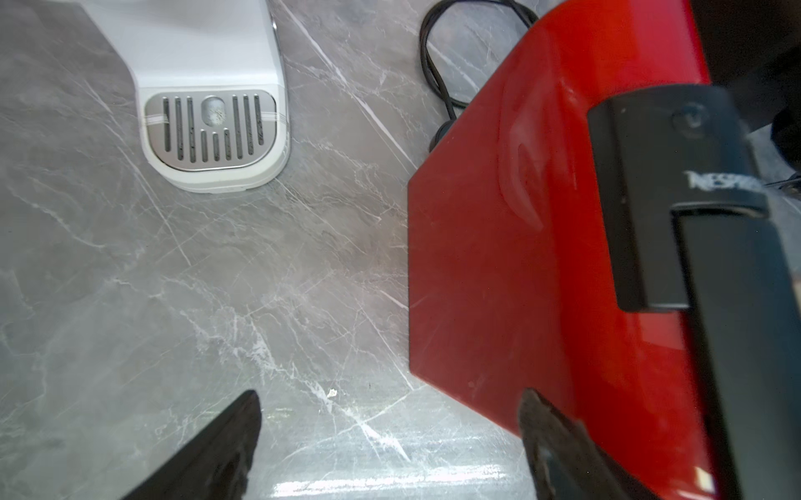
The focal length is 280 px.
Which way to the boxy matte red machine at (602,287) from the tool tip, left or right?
Right, no doubt.
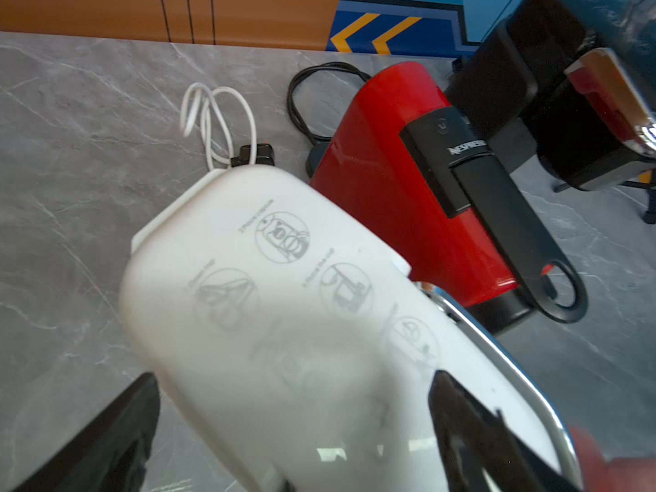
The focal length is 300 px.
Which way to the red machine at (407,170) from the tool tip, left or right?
Right, no doubt.
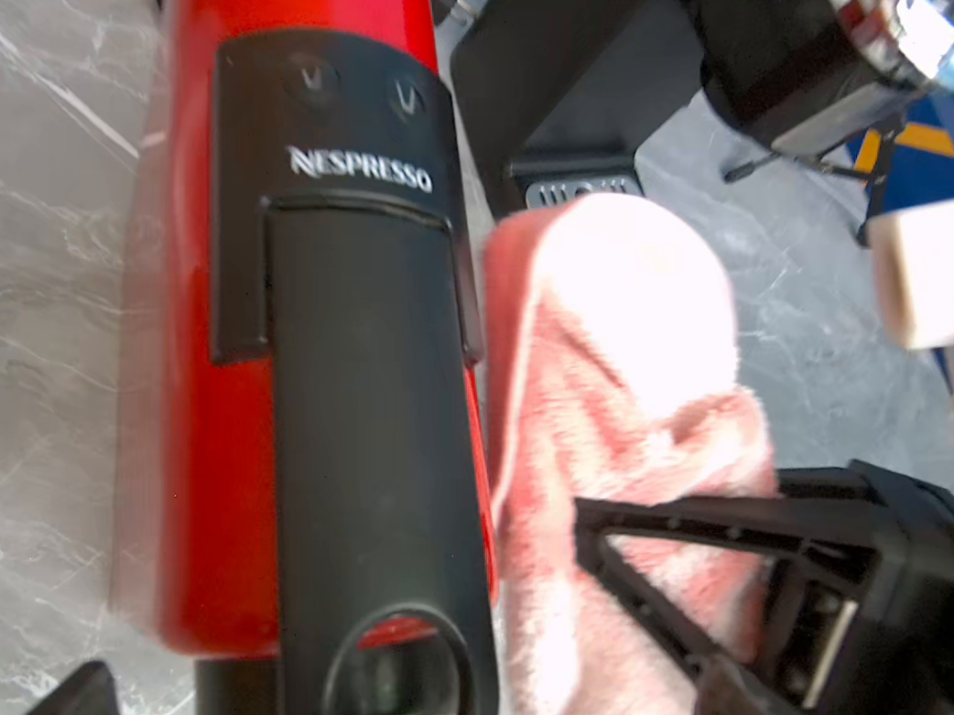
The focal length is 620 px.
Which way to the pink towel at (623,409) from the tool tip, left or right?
Right, no doubt.
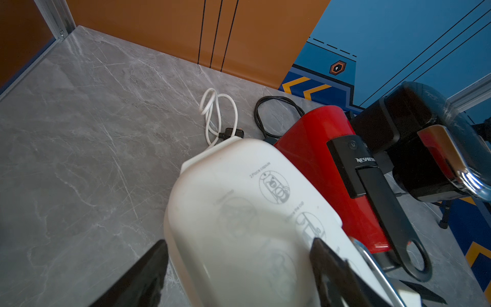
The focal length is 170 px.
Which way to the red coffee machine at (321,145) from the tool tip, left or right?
Right, no doubt.
